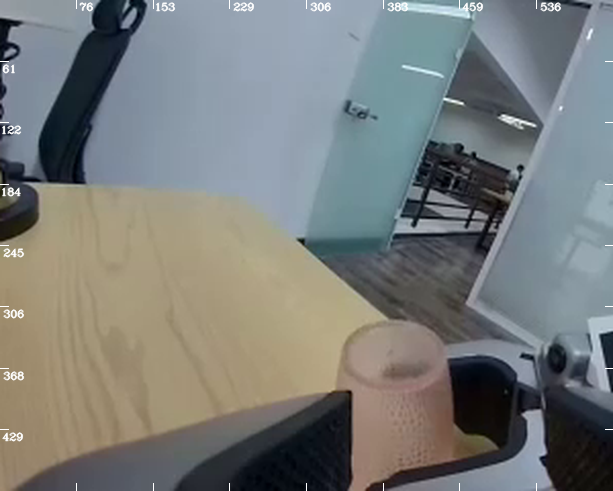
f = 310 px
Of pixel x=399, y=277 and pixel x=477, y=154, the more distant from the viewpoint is pixel x=477, y=154.
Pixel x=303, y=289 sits 0.38 metres from the camera.
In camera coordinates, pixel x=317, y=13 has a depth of 1.42 metres.
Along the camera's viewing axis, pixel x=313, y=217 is 2.08 metres out.
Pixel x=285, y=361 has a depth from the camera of 0.27 metres.
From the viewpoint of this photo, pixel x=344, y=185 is 2.08 metres away.
